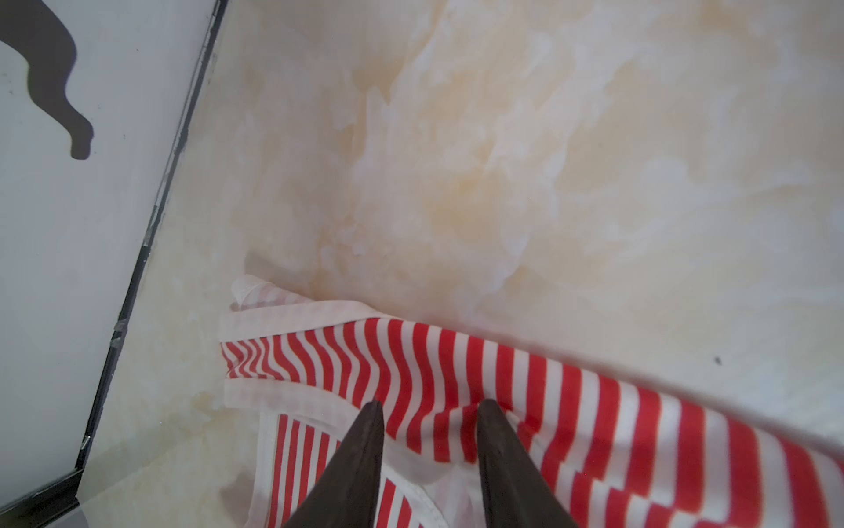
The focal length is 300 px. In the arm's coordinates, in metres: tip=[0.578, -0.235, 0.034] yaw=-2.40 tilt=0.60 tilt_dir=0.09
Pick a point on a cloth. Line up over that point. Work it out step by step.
Cloth: pixel (640, 459)
Where the gripper would land: (435, 409)
Gap right in the image: about 0.058 m
Gap up in the image: about 0.004 m
Image right, in the arm's axes = (cos(yaw), sin(yaw)) = (cos(-2.40), sin(-2.40)) = (-0.737, -0.675)
Image up, in the arm's axes = (-sin(yaw), cos(yaw)) = (0.675, -0.737)
Move = gap right * image right + gap up * image up = 0.058 * (-0.737, -0.675) + 0.004 * (0.675, -0.737) = (-0.040, -0.042) m
New position = tip + move = (0.578, -0.235) + (-0.040, -0.042) = (0.538, -0.277) m
Length of the move = sqrt((-0.040)^2 + (-0.042)^2) = 0.058 m
Lined up to begin with (within 0.02 m)? 0.058 >= 0.02, so no
